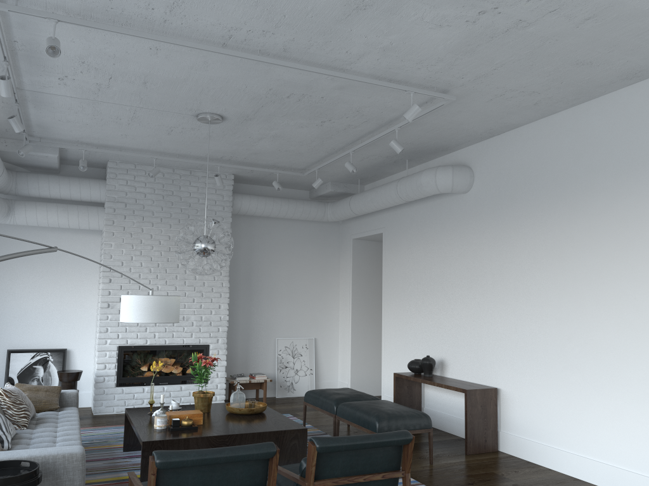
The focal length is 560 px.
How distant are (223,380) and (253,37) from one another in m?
5.09

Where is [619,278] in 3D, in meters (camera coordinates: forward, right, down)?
(4.50, 2.36, 0.29)

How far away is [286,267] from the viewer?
878 centimetres

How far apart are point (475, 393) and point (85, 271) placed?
5255 mm

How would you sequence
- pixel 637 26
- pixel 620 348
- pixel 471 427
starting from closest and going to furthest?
pixel 637 26
pixel 620 348
pixel 471 427

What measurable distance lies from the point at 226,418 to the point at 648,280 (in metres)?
3.62

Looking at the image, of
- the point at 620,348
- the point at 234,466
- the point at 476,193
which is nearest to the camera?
the point at 234,466

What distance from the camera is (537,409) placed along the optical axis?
5.19m

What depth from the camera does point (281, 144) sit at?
6418mm

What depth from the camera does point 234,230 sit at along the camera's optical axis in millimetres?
8483

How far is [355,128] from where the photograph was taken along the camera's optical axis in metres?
5.76

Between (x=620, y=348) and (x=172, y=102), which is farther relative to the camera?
(x=172, y=102)

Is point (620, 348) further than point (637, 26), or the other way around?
point (620, 348)

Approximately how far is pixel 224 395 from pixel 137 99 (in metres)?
4.24

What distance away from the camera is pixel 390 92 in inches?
188

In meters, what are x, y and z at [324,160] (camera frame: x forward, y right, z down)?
(7.10, 0.00, -1.04)

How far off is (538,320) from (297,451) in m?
2.51

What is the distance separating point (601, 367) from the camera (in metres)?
4.61

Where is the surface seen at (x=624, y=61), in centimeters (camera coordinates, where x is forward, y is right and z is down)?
(409, 218, -132)

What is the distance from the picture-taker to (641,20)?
350 cm

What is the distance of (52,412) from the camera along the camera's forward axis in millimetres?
5049

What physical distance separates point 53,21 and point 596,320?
15.0 ft

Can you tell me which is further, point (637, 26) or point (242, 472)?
point (637, 26)
